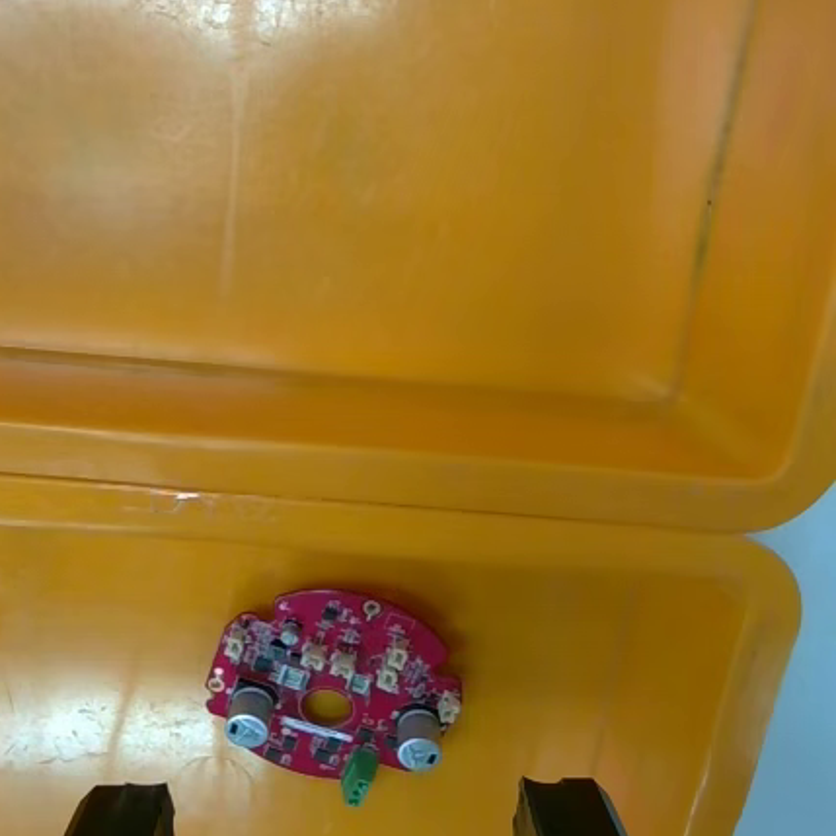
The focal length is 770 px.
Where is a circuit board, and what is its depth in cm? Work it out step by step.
Position in the image: (369, 665)
Edges: (217, 651), (455, 719)
Size in the image = sqrt((455 - 217)^2 + (719 - 651)^2) = 248 px
Actual size ≈ 9.1 cm
Distance from the camera = focal length * actual size / size in the image = 770 * 9.1 / 248 = 28.3 cm
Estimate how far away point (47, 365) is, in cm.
24.9
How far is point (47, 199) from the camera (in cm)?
24.2
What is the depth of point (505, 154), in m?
0.238
